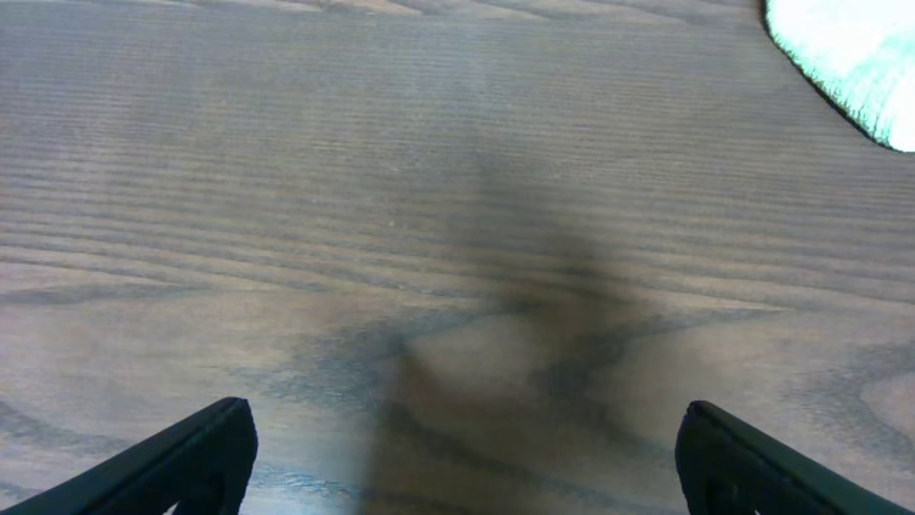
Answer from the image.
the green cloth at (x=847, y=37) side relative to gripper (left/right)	Right.
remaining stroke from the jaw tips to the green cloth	0.225m.
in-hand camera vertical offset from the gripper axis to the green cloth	Up by 0.070m.
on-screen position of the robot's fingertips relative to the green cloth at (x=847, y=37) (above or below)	Below.
